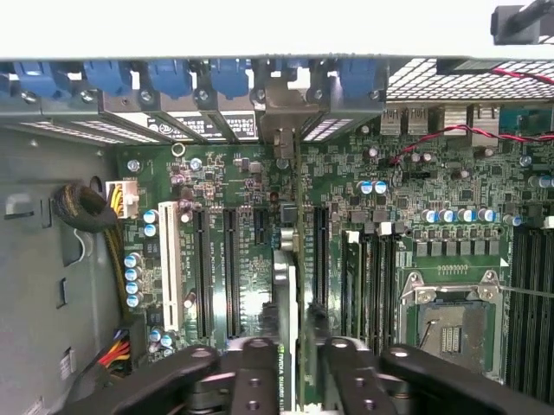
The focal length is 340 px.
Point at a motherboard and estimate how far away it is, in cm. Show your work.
Location: (399, 248)
Edges: (126, 287), (512, 242)
Size in pixels = √((512 - 126)² + (287 - 242)²) = 389 px
True size ≈ 27.1 cm
Depth = focal length · true size / size in pixels = 340 · 27.1 / 389 = 23.7 cm
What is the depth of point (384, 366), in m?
0.099
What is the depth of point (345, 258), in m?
0.236
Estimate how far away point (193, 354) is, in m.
0.099
